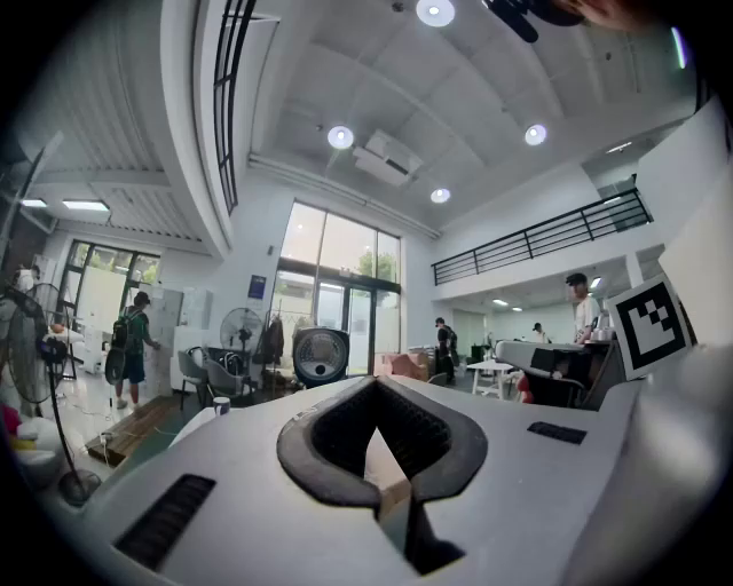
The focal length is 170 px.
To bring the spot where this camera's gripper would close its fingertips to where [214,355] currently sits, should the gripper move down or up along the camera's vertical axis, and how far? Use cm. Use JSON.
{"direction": "down", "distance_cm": 94.5}

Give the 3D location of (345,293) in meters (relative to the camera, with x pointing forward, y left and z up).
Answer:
(4.391, 0.692, -0.027)

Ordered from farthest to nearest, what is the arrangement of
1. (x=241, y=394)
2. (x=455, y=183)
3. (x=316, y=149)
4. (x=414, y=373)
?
(x=455, y=183), (x=316, y=149), (x=414, y=373), (x=241, y=394)

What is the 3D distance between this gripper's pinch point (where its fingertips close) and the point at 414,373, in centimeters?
331.1

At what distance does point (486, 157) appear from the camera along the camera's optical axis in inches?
140.04

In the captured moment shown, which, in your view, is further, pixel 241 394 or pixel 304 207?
pixel 304 207

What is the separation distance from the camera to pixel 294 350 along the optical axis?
686 mm

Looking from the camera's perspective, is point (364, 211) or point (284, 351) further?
point (364, 211)

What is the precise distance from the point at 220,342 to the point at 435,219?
23.545ft

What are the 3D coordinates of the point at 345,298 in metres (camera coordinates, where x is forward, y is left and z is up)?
(4.366, 0.688, -0.144)

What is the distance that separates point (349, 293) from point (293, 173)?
3323 mm

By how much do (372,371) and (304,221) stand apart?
4.269 m

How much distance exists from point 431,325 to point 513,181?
5017 millimetres

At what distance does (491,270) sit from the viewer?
13.561 ft

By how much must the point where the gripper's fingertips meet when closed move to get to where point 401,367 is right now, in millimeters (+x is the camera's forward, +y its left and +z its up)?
(2859, -513, -1311)

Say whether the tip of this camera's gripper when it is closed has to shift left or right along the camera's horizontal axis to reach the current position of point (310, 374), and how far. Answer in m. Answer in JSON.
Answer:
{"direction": "left", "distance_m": 0.281}

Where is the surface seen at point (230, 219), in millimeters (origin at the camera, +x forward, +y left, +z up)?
(2918, 2992, 1554)

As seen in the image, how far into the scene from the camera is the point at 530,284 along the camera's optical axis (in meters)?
3.449

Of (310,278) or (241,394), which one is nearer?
(241,394)

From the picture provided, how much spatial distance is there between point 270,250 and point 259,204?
3.937 ft

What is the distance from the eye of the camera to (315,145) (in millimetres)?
3545

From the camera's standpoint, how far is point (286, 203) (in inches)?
146.92

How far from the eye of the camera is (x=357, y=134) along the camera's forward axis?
10.789 ft

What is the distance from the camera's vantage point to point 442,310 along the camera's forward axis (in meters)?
5.877

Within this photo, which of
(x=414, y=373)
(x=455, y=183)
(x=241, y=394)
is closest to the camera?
(x=241, y=394)

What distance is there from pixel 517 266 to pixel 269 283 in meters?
5.698

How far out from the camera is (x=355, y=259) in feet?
15.583
